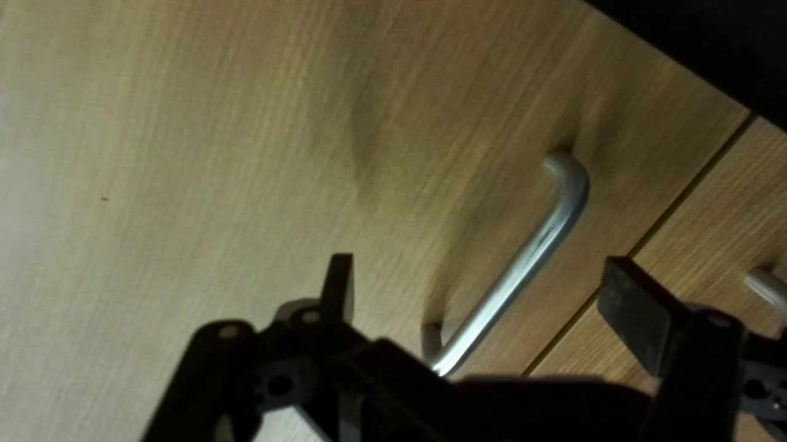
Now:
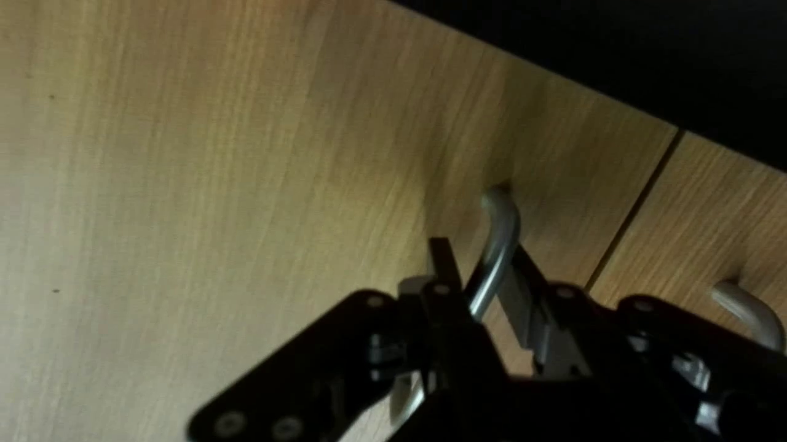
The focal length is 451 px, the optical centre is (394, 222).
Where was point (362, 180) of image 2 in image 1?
[429, 125]
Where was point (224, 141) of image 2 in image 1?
[297, 66]
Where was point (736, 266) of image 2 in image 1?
[774, 255]
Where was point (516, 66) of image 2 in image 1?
[607, 26]
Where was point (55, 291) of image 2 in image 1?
[104, 199]
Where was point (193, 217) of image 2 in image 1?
[254, 141]
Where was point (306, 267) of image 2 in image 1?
[358, 205]
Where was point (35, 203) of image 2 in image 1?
[95, 106]
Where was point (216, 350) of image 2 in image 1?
[257, 276]
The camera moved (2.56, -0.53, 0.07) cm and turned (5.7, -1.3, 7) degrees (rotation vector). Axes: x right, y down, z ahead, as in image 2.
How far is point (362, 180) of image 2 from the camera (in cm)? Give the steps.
Same point in image 1: (429, 125)
Lens distortion: small
With the camera's turn undone = (429, 125) rotated by (-5.7, 1.3, -7) degrees = (429, 167)
Shift in x = 429 - 362 = 67 px
Pixels from centre = 429 - 394 = 35 px
Depth = (focal length * move right - pixels from centre * move ahead) / shift = (451 * 2.56 - 35 * 0.07) / 67 = (1154.56 - 2.45) / 67 = 1152.11 / 67 = 17.2 cm
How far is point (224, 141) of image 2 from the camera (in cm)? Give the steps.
Same point in image 1: (297, 66)
Lens distortion: small
With the camera's turn undone = (297, 66) rotated by (-5.7, 1.3, -7) degrees = (295, 127)
Shift in x = 295 - 224 = 71 px
Pixels from centre = 295 - 394 = -99 px
Depth = (focal length * move right - pixels from centre * move ahead) / shift = (451 * 2.56 - (-99) * 0.07) / 71 = (1154.56 - (-6.93)) / 71 = 1161.49 / 71 = 16.4 cm
